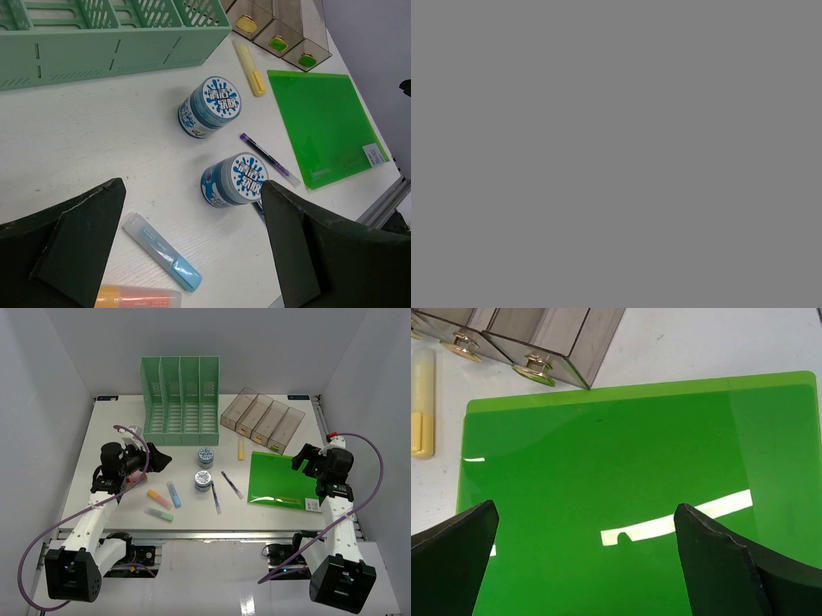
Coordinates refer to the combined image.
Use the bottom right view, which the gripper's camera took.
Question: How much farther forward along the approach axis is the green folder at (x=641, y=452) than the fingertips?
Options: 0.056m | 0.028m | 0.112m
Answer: 0.112m

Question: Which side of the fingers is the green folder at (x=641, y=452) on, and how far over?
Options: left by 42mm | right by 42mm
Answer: right by 42mm

